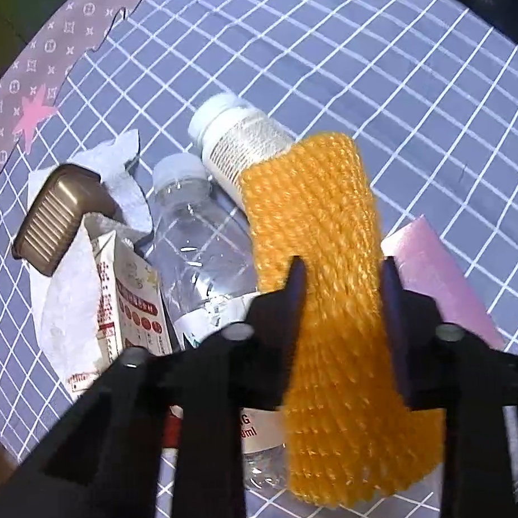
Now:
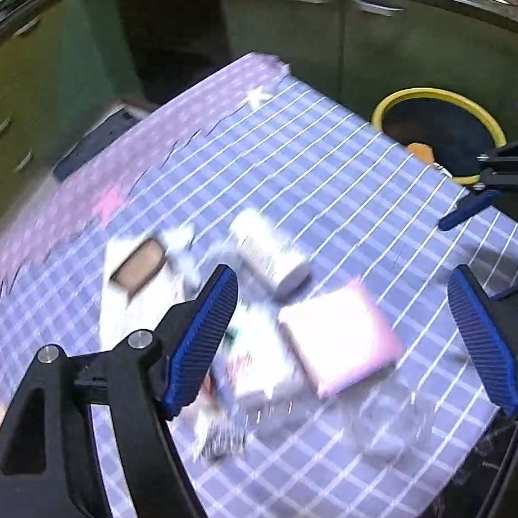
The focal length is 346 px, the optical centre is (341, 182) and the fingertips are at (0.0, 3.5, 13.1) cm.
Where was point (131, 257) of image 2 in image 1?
[36, 203]
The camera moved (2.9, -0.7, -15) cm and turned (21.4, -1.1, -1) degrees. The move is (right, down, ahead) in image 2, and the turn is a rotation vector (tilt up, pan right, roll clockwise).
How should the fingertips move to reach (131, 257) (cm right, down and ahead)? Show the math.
Same point in image 1: (36, 203)
Lens distortion: too large to triangulate
Estimated depth: about 26.8 cm
Right of the camera: about -19.1 cm
Down from the camera: about 6.8 cm
Offset = (right, down, depth) - fingertips = (-19.1, 6.8, 26.8) - (0.0, 3.5, 13.1) = (-19.1, 3.3, 13.7) cm
Would the fingertips close on that exact spot? no
